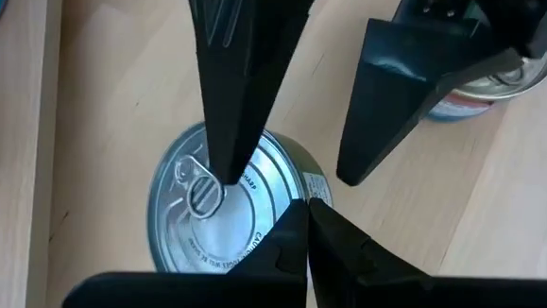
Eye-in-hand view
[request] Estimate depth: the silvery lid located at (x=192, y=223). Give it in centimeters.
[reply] 11.8
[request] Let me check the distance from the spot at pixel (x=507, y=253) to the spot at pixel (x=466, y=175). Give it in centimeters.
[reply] 5.0
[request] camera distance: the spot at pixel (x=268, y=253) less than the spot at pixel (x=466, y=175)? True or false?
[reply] true
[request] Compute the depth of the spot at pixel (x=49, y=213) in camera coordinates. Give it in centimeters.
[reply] 14.9
